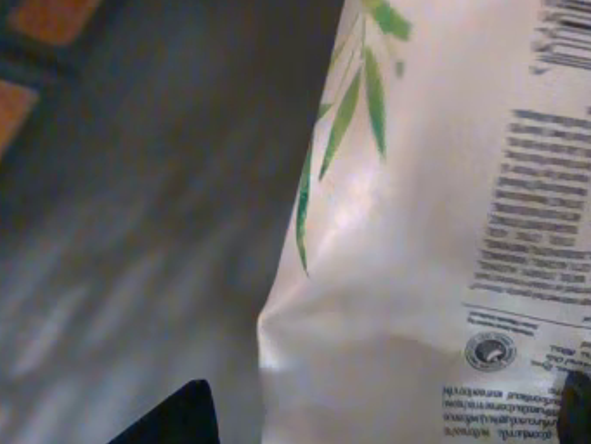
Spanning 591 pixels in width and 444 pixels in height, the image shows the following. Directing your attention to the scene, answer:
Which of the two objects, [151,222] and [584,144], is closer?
[584,144]

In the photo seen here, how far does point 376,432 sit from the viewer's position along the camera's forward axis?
9.1 cm

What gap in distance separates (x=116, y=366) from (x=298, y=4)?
90 millimetres

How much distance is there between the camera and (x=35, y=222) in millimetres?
134

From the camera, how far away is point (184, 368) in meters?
0.13

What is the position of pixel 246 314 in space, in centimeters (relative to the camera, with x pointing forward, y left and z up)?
(12.6, 1.0, -2.0)

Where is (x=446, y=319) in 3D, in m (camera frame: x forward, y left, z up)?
(0.086, -0.024, -0.015)

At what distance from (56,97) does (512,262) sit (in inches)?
3.75

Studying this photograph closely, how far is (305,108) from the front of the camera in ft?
0.39

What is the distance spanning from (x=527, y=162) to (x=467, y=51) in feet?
0.06

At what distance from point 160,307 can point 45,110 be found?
4.7cm

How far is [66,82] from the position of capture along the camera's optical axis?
0.12 meters

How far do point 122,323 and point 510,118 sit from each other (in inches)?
3.83

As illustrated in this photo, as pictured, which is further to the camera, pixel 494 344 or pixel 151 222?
pixel 151 222

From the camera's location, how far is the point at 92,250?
135mm

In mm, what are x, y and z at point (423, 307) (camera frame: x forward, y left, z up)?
(86, -20, -13)

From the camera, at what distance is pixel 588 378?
0.266ft

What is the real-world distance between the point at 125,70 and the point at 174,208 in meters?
0.03

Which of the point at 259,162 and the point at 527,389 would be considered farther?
the point at 259,162

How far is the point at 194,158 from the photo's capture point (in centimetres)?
12.6

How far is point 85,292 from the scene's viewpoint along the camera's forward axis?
13.7 cm
